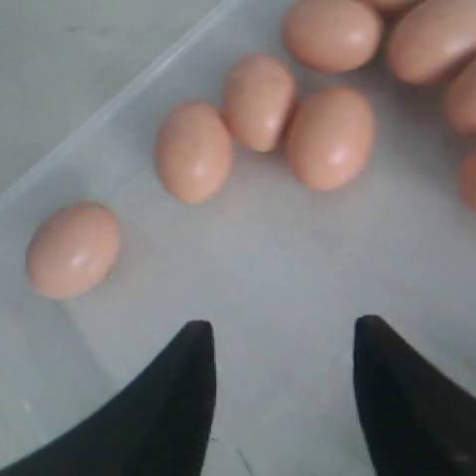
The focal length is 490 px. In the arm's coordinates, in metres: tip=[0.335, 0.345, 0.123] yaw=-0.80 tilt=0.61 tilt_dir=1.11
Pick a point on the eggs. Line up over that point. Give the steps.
Eggs: pixel (328, 137)
Where the gripper would land: (337, 341)
Gap right in the picture ≈ 0.001 m
Gap up in the picture ≈ 0.098 m
Picture right, in the arm's axes = (cos(yaw), sin(yaw)) = (cos(-0.80), sin(-0.80)) = (0.697, -0.717)
Picture up, in the arm's axes = (-sin(yaw), cos(yaw)) = (0.717, 0.697)
Move = gap right × picture right + gap up × picture up = 0.001 × (0.697, -0.717) + 0.098 × (0.717, 0.697) = (0.071, 0.068) m
Target = tip + move = (0.335, 0.345) + (0.071, 0.068) = (0.406, 0.413) m
Distance to move = √(0.071² + 0.068²) = 0.098 m
Lined up before moving (within 0.02 m)? 0.098 ≥ 0.02, so no
